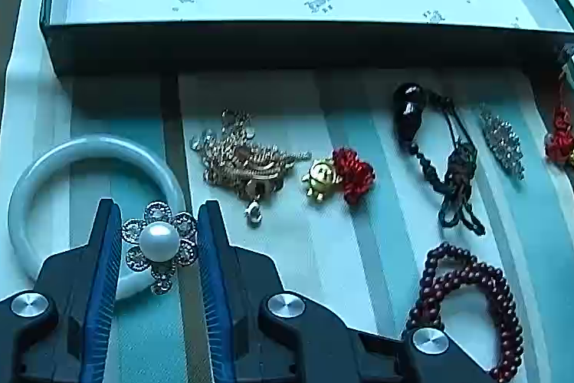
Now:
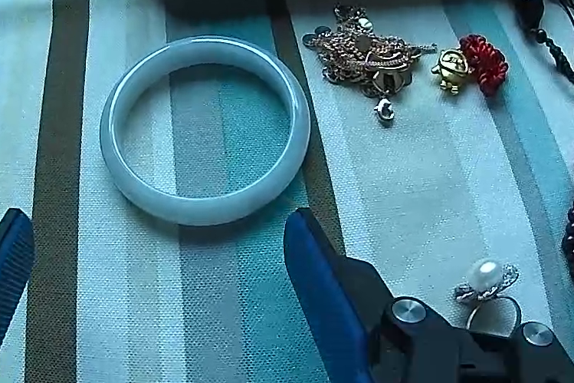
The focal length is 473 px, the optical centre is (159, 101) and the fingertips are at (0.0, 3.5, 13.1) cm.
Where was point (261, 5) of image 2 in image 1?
[157, 106]
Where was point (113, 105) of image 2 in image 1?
[19, 192]
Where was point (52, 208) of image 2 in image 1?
out of view
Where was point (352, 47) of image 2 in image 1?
[232, 155]
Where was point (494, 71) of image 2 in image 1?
[359, 184]
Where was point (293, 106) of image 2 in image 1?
[172, 206]
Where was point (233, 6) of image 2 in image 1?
[131, 104]
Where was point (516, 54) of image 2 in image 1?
[387, 164]
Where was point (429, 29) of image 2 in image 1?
[308, 137]
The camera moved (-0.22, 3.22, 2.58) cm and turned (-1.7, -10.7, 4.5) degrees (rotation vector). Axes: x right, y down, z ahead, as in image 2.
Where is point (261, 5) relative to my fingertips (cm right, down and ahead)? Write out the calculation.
In image 1: (157, 106)
Lens distortion: small
Corrected for the turn = (157, 106) rotated by (1.7, 10.7, -4.5) degrees = (246, 89)
Parallax in y = 89 − 5 = 84 px
Pixels from centre = 89 − 101 = -12 px
Depth = (focal length × move down − pixels from centre × move ahead) ÷ parallax = (473 × 3.22 − (-12) × 2.58) ÷ 84 = (1523.06 − (-30.96)) ÷ 84 = 1554.02 ÷ 84 = 18.5 cm
Right of the camera ≈ 4.1 cm
Down from the camera ≈ -3.9 cm
Offset = (right, down, depth) − fingertips = (4.1, -3.9, 18.5) − (0.0, 3.5, 13.1) = (4.1, -7.4, 5.4) cm
Is that point where the fingertips would close? no
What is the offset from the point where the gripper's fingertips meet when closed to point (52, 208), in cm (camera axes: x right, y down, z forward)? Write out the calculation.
In image 1: out of view, so can't triangulate
Depth by eye ≈ 15.3 cm
Right of the camera ≈ -3.6 cm
Down from the camera ≈ 3.6 cm
Offset = (right, down, depth) − fingertips = (-3.6, 3.6, 15.3) − (0.0, 3.5, 13.1) = (-3.6, 0.1, 2.2) cm
Is that point where the fingertips would close? no
